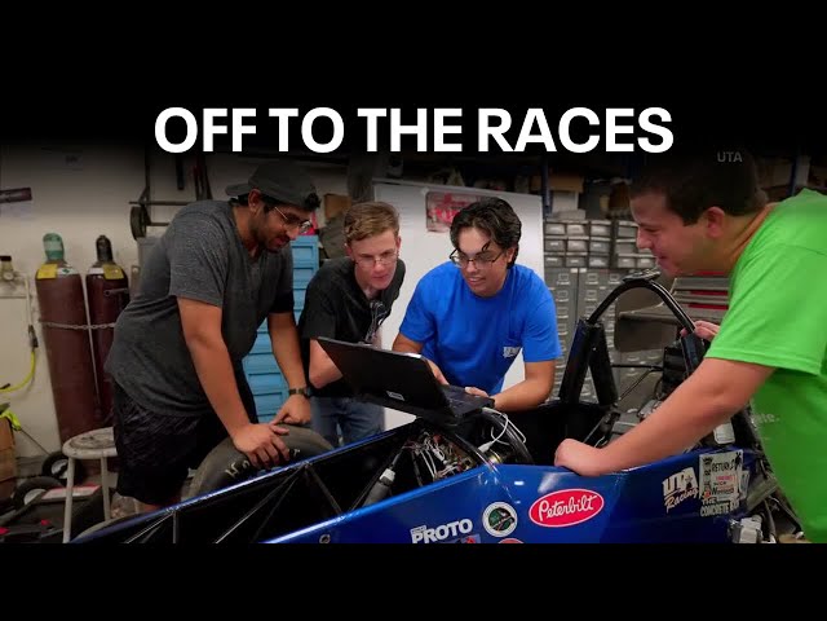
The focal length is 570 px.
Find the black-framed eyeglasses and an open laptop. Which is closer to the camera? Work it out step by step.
Black-framed eyeglasses: pixel (477, 259), depth: about 167.5 cm
Open laptop: pixel (401, 382), depth: about 131.7 cm
Compare the depths: 131.7 < 167.5
Answer: open laptop
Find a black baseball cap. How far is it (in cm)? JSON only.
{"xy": [281, 185], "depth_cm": 147.9}
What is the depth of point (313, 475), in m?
1.43
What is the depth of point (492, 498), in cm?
123.8
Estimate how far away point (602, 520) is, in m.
1.28
